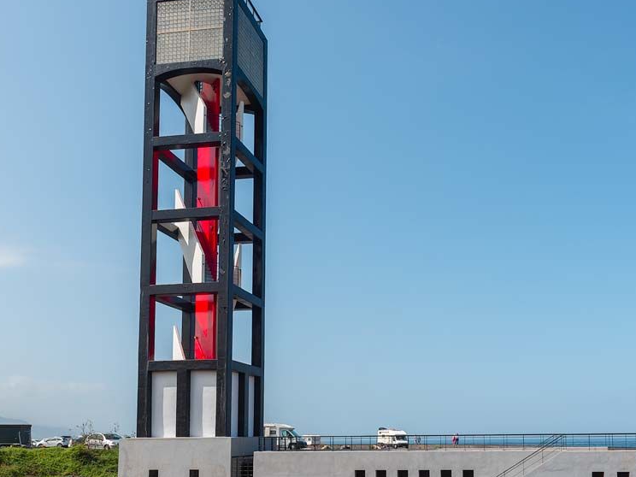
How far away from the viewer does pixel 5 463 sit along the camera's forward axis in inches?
2557

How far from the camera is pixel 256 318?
4813 centimetres

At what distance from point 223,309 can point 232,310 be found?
901 millimetres

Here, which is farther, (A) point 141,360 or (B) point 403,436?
(B) point 403,436

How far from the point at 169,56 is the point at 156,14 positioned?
2.48 meters

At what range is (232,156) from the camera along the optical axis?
147 ft

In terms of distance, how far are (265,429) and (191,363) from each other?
20.7 m

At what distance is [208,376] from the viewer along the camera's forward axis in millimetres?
42711

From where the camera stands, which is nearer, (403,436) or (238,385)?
(238,385)

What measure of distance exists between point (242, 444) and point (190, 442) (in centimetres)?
288

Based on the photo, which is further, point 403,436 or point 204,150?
point 403,436

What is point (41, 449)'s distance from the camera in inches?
2727

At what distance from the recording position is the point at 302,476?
41.0 m

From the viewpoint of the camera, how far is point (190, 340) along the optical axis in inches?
1809

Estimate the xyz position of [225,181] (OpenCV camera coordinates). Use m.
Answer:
(-4.50, -2.76, 44.28)

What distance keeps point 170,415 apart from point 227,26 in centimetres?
1910

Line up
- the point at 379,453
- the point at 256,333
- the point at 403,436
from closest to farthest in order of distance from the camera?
the point at 379,453, the point at 256,333, the point at 403,436

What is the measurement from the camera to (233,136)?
44830 millimetres

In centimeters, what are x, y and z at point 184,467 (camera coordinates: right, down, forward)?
(-604, 1032, 4108)

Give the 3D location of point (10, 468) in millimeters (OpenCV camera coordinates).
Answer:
(-21549, 16091, 63700)

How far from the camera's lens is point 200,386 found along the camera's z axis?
4267cm

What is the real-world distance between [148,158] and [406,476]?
19.5m

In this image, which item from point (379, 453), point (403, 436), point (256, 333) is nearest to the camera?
point (379, 453)
